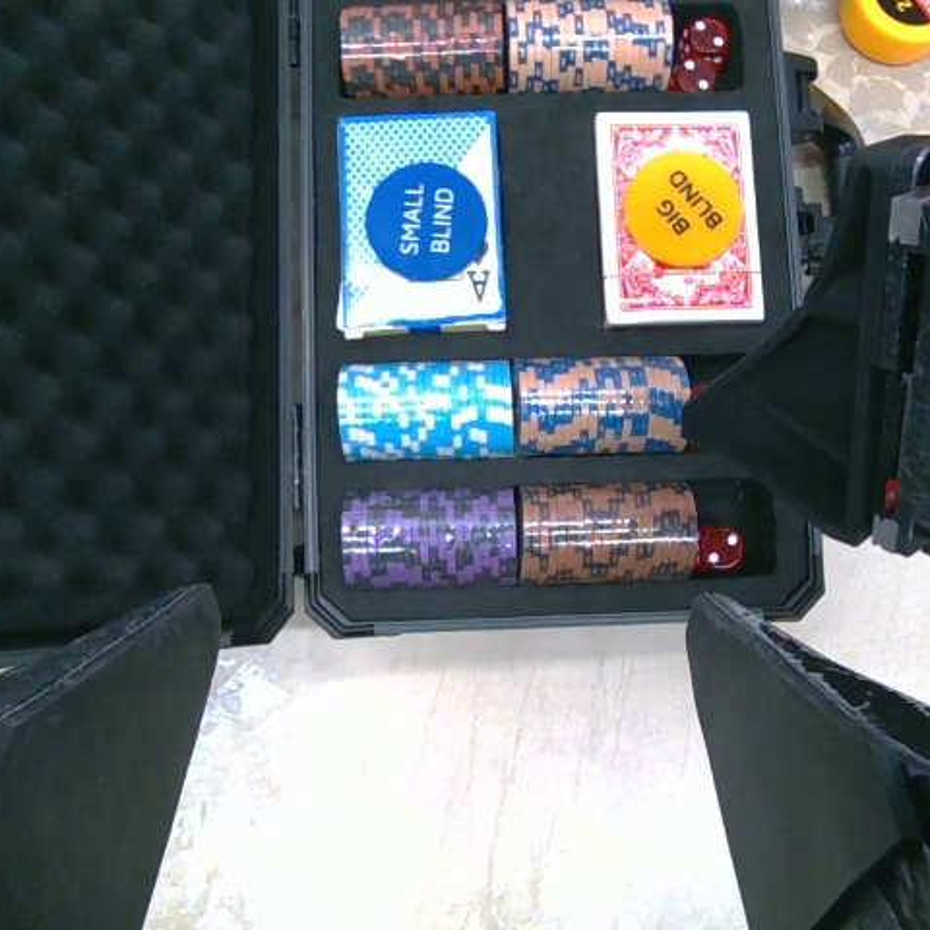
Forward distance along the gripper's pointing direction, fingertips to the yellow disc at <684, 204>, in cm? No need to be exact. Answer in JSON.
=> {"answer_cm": 23}
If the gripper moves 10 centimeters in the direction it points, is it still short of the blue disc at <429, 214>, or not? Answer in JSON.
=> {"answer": true}
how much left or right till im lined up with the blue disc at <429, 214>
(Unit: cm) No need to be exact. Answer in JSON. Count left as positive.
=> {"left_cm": 2}
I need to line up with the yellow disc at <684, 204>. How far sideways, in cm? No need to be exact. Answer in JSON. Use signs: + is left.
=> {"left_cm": -9}
